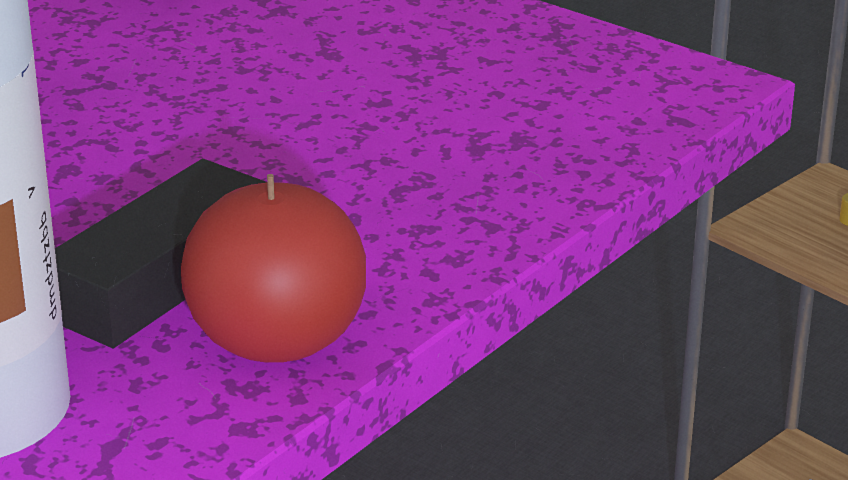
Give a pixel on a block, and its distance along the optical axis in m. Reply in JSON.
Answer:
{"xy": [137, 255], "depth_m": 0.829}

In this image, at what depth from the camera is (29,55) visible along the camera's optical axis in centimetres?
70.8

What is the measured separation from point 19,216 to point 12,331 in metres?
0.046

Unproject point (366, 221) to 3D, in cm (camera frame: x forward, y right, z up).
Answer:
(90.9, -2.6, 0.8)

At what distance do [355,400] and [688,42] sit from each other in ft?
6.661

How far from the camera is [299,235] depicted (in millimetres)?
778

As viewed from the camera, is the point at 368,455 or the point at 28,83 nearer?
the point at 28,83

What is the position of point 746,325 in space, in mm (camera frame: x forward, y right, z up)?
(2170, 346, -92)

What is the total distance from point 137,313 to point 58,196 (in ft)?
0.401

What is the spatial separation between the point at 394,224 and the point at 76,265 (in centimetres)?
15.5

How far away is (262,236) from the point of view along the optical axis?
77.6 centimetres

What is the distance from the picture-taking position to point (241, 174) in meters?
0.886

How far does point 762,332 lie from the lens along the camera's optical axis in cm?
215.9

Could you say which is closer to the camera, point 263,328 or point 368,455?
point 263,328

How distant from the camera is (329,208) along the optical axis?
2.613ft

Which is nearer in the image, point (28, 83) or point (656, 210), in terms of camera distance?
point (28, 83)

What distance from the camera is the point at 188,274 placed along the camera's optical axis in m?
0.791

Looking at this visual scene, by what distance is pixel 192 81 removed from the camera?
1.027 meters
